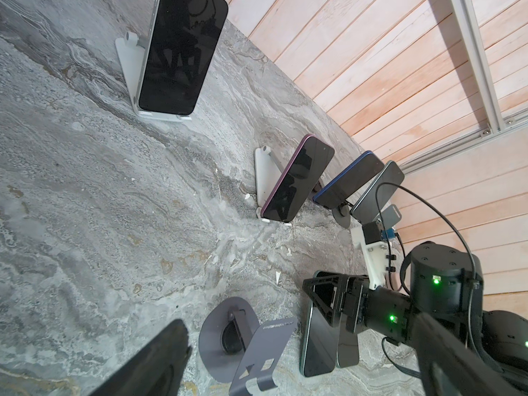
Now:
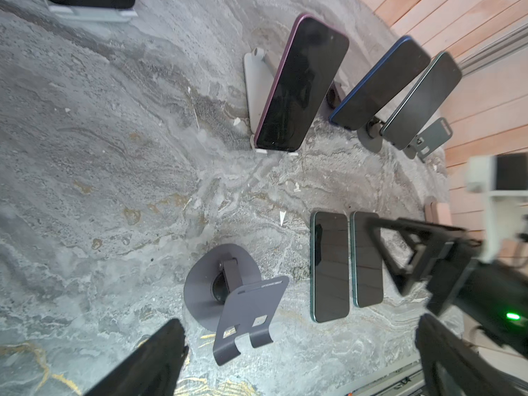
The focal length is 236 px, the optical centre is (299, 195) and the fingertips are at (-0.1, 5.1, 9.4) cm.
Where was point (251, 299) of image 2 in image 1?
[264, 339]
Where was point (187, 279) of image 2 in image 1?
[202, 327]
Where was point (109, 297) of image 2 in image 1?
[140, 339]
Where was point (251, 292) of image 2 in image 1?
[265, 330]
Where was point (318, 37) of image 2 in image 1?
[315, 148]
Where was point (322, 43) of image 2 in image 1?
[317, 151]
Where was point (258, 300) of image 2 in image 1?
[269, 341]
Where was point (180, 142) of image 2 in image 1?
[207, 209]
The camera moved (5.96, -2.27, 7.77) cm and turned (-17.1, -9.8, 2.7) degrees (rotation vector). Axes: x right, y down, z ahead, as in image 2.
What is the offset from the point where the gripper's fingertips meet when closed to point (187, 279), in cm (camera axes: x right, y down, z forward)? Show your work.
Match in image 1: (202, 327)
Lens distortion: small
Corrected for the turn = (202, 327) rotated by (17.1, 9.8, -2.7) degrees = (258, 244)
Disparity in x = 258 − 187 = 71 px
Pixels from centre = 258 − 299 = -41 px
Depth = (focal length × move right − pixels from centre × move ahead) ÷ disparity = (236 × 5.96 − (-41) × 7.77) ÷ 71 = (1406.56 − (-318.57)) ÷ 71 = 1725.13 ÷ 71 = 24.3 cm
Right of the camera ≈ -11.6 cm
Down from the camera ≈ 8.1 cm
From the fingertips = (right, down, depth) − fingertips = (-11.6, 8.1, 24.3) − (-0.1, 5.1, 9.4) = (-11.5, 3.0, 14.9) cm
Between the fingers? no
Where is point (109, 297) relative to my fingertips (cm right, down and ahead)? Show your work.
Match in image 1: (140, 339)
Lens distortion: small
Corrected for the turn = (140, 339) rotated by (17.1, 9.8, -2.7) degrees = (211, 252)
Disparity in x = 211 − 109 = 102 px
Pixels from centre = 211 − 299 = -88 px
Depth = (focal length × move right − pixels from centre × move ahead) ÷ disparity = (236 × 5.96 − (-88) × 7.77) ÷ 102 = (1406.56 − (-683.76)) ÷ 102 = 2090.32 ÷ 102 = 20.5 cm
Right of the camera ≈ -16.5 cm
Down from the camera ≈ 8.3 cm
From the fingertips = (right, down, depth) − fingertips = (-16.5, 8.3, 20.5) − (-0.1, 5.1, 9.4) = (-16.4, 3.2, 11.1) cm
Between the fingers? no
